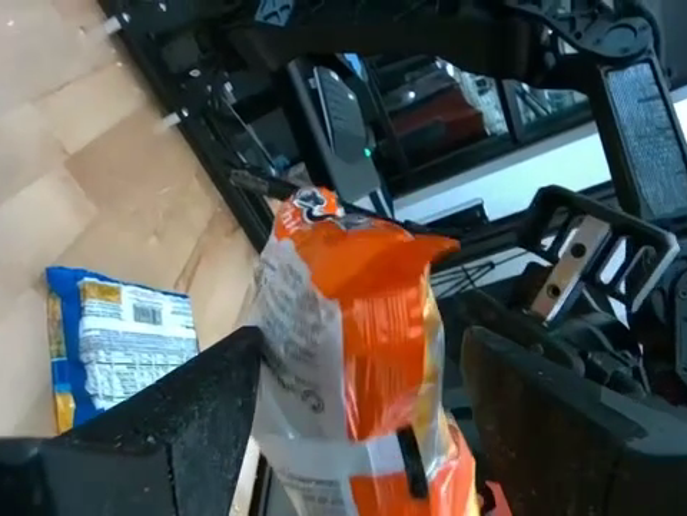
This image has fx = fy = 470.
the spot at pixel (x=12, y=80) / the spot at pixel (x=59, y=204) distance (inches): 3.9
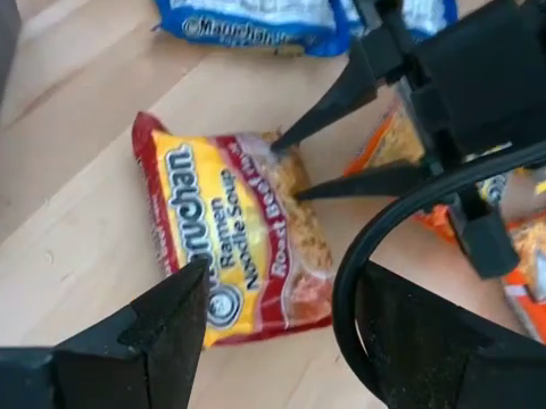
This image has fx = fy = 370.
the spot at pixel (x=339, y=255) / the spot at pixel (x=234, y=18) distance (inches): 6.8
